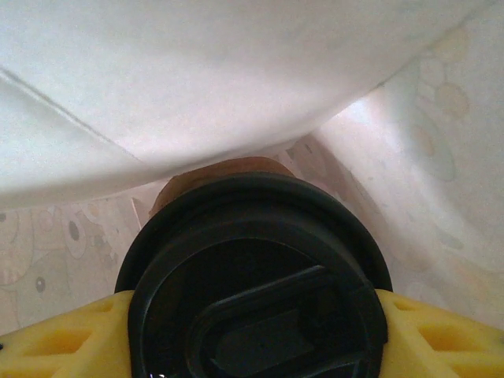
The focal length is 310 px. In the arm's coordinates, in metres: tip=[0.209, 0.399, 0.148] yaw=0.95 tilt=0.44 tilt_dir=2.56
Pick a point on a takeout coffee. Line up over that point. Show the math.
Takeout coffee: pixel (252, 268)
Going straight down, the gripper lands at: (254, 309)
Offset right in the image ≈ 0.000 m
Offset up in the image ≈ 0.016 m
Image right, in the arm's axes = (cos(yaw), sin(yaw)) = (cos(0.95), sin(0.95)) = (0.582, 0.813)
Image up, in the arm's axes = (-sin(yaw), cos(yaw)) = (-0.813, 0.582)
Move = offset right × image right + offset up × image up = 0.000 × (0.582, 0.813) + 0.016 × (-0.813, 0.582) = (-0.013, 0.009) m
New position = tip + move = (0.209, 0.399) + (-0.013, 0.009) = (0.196, 0.408) m
Length of the move = √((-0.013)² + 0.009²) = 0.016 m
Lined up before the move (within 0.02 m)? 0.016 < 0.02, so yes
